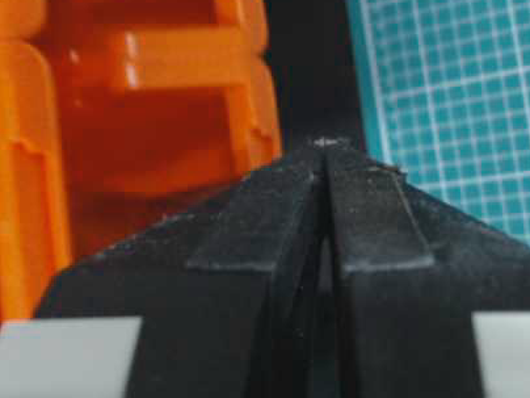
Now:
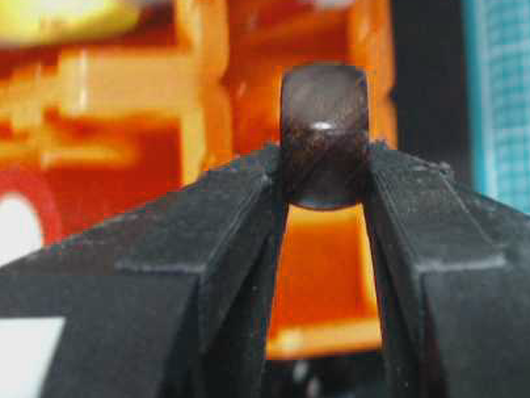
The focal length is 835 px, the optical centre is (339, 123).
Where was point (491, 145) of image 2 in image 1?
[381, 108]
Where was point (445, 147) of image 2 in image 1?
[334, 115]
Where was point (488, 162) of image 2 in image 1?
[380, 128]
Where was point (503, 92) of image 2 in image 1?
[390, 48]
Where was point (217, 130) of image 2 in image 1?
[34, 107]
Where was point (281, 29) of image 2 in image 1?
out of view
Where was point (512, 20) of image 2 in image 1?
out of view
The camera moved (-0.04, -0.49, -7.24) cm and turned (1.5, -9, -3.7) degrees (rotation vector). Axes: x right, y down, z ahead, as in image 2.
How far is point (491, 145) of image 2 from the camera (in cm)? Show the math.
In image 1: (381, 108)
Lens distortion: small
With the camera's turn undone = (381, 108) rotated by (-1.5, 9, 3.7) degrees = (515, 137)
Parallax in x = 515 − 491 = 24 px
Pixels from centre = 515 − 339 = 176 px
Depth = (focal length × move right − pixels from centre × move ahead) / parallax = (835 × (-0.04) − 176 × (-7.24)) / 24 = (-33.4 − (-1274.24)) / 24 = 1240.84 / 24 = 51.7 cm
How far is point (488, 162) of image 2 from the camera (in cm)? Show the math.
In image 1: (380, 128)
Lens distortion: small
With the camera's turn undone = (380, 128) rotated by (-1.5, 9, 3.7) degrees = (512, 157)
Parallax in x = 512 − 488 = 24 px
Pixels from centre = 512 − 339 = 173 px
Depth = (focal length × move right − pixels from centre × move ahead) / parallax = (835 × (-0.04) − 173 × (-7.24)) / 24 = (-33.4 − (-1252.52)) / 24 = 1219.12 / 24 = 50.8 cm
